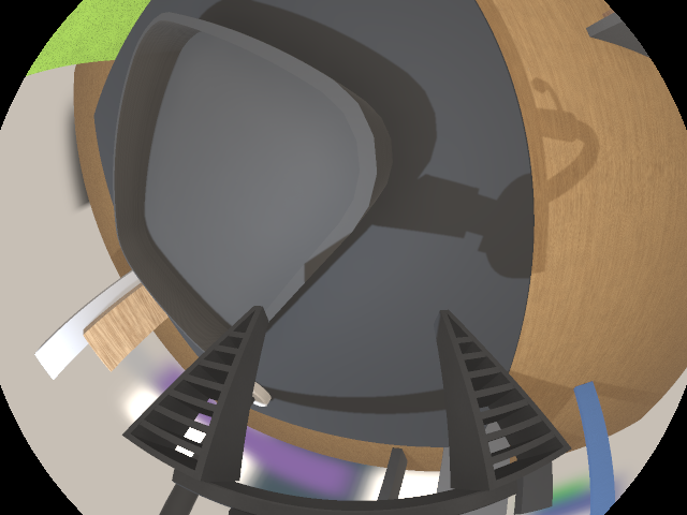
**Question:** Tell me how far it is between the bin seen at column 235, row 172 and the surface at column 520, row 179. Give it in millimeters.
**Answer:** About 191 millimeters, straight-line.

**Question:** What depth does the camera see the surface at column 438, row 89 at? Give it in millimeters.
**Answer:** Looks like 91 millimeters.

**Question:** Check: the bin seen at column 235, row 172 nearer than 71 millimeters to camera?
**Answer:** no

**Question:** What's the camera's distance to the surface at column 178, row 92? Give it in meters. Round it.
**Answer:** The depth is 0.13 meters.

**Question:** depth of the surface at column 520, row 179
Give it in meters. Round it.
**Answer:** The camera is 0.10 meters from the surface at column 520, row 179.

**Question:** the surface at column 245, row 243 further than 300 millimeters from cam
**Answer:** no

